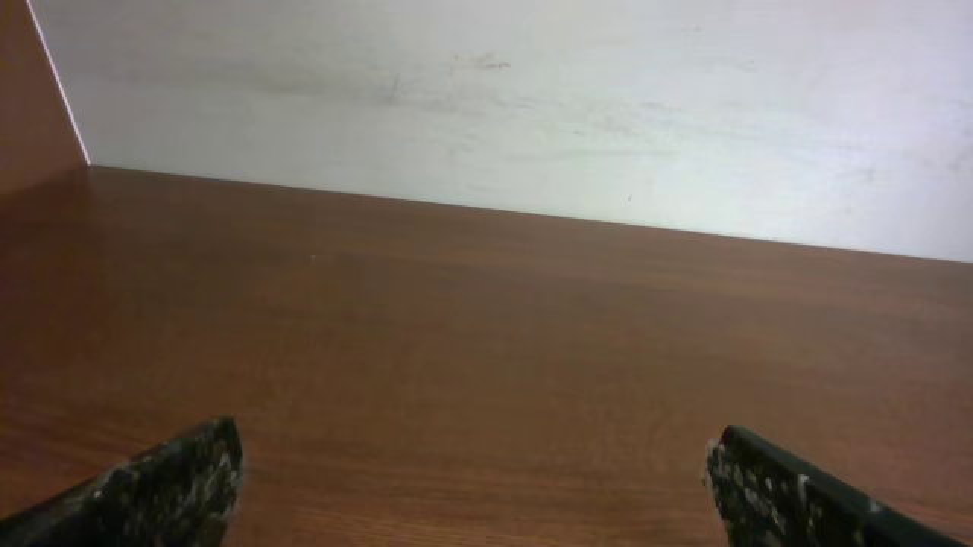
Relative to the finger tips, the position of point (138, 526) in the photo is lower.
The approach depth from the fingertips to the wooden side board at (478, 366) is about 9 inches.
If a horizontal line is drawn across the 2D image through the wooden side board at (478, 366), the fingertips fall below it.
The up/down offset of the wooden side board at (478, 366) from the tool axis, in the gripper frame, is 6 inches down.
